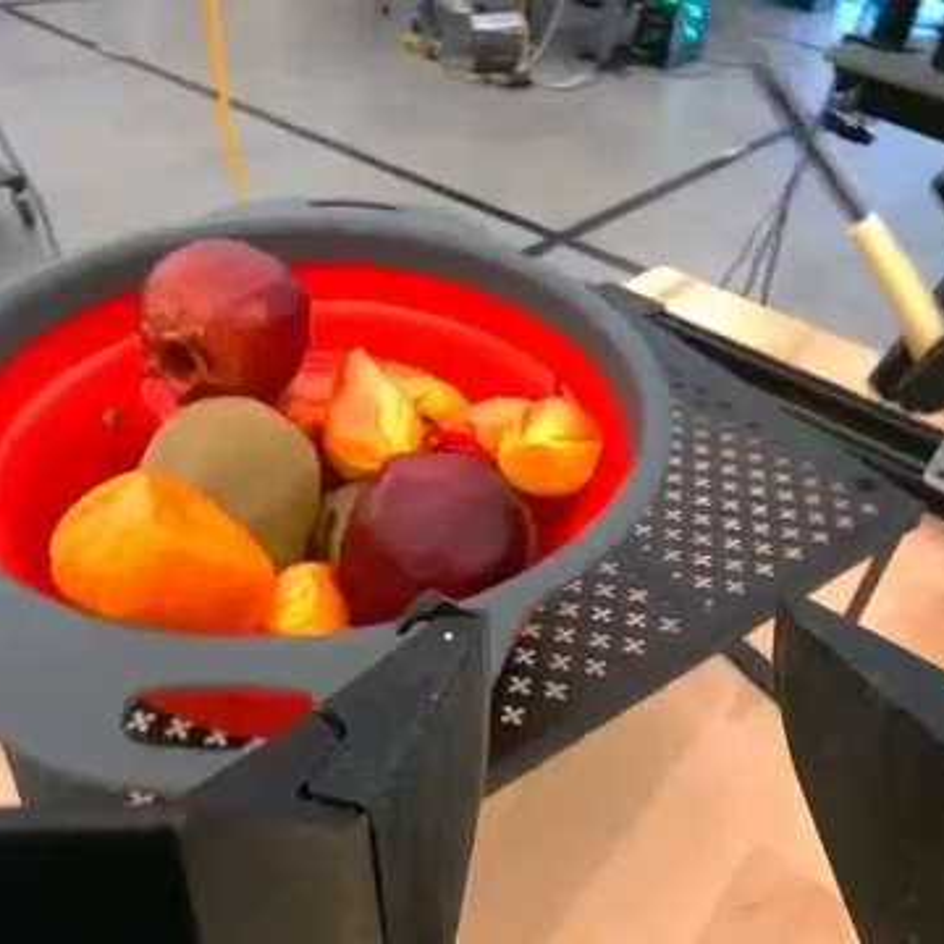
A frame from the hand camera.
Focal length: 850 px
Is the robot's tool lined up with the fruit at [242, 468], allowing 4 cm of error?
nope
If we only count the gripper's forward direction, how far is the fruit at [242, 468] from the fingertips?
roughly 0.101 m
